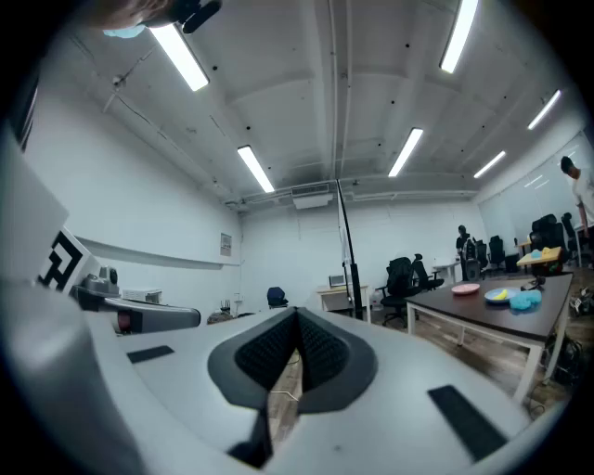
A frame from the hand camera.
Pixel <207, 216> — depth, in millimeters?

2734 millimeters

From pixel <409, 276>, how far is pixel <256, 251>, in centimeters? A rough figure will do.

360 centimeters

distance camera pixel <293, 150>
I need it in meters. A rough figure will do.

2.49 meters

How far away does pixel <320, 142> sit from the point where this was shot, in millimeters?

2345 millimeters

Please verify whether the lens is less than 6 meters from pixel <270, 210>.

yes

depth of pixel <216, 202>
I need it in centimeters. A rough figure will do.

304 centimeters

